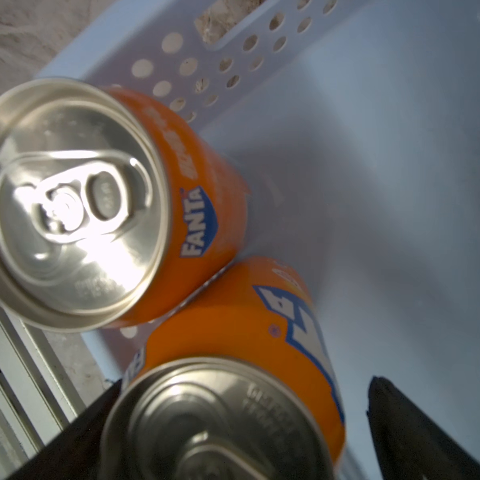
Input: Is the orange can at (101, 204) on the left or right of the gripper as seen in the photo?
Output: left
Input: Which vertical way does the arm shift, in its camera's picture, to aim straight at the orange can at (101, 204)?
Output: up
